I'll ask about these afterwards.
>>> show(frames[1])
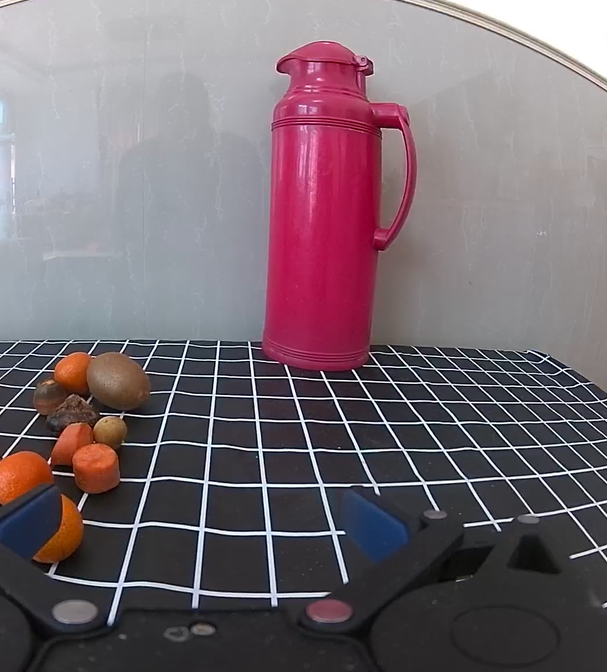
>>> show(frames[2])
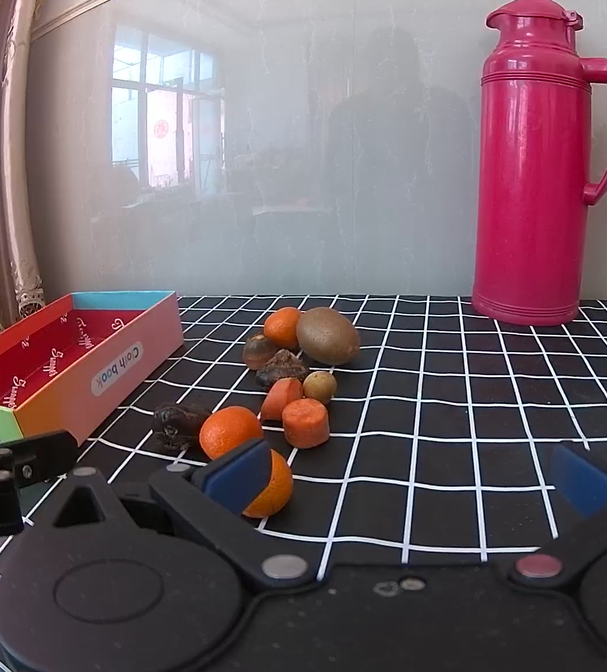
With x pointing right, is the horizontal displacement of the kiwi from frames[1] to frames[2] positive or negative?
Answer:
Positive.
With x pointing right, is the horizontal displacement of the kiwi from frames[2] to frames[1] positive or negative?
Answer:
Negative.
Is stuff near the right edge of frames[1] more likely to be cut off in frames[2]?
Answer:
Yes.
